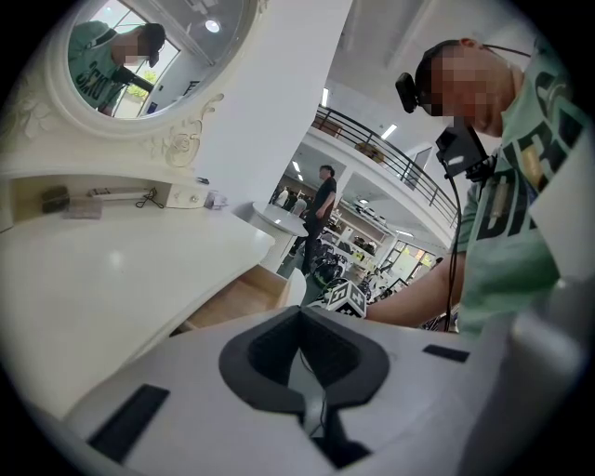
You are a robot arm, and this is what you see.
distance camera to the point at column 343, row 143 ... 3.21 metres
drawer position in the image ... column 236, row 301
